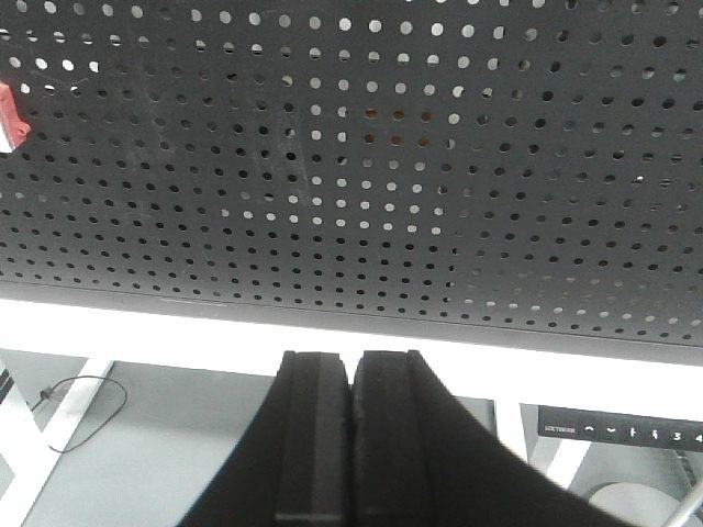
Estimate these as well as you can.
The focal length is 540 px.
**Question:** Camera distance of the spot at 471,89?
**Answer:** Approximately 300 mm.

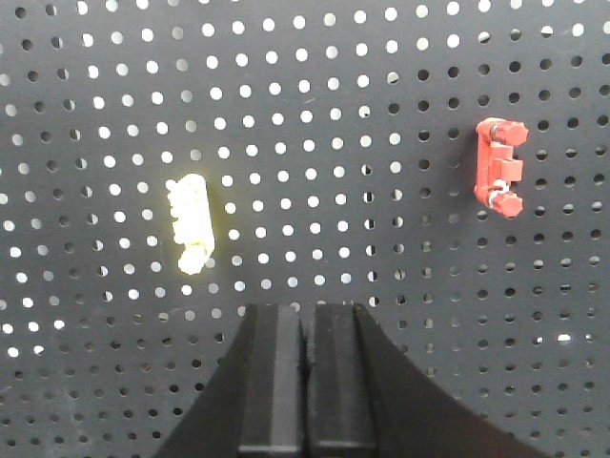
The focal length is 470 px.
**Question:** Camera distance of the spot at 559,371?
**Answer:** Approximately 301 mm.

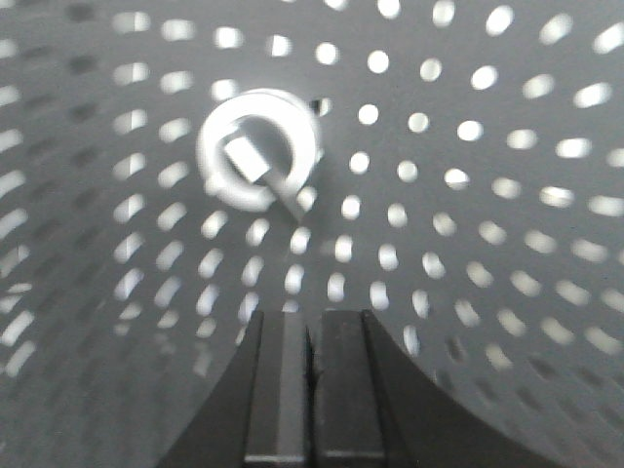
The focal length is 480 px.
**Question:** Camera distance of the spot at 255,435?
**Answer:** Approximately 70 mm.

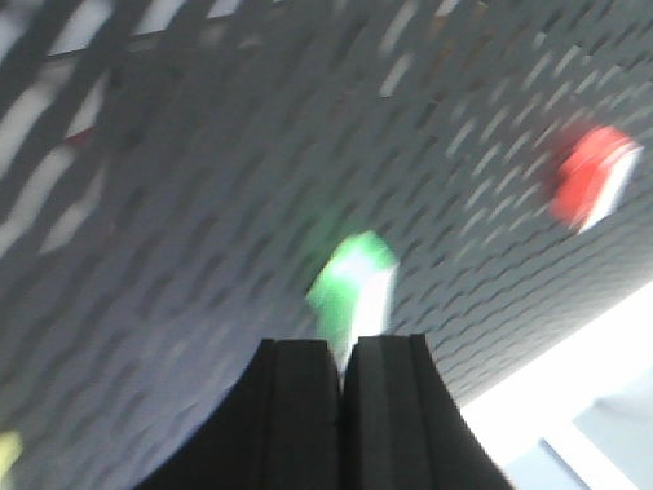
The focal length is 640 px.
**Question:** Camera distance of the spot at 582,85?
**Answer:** Approximately 250 mm.

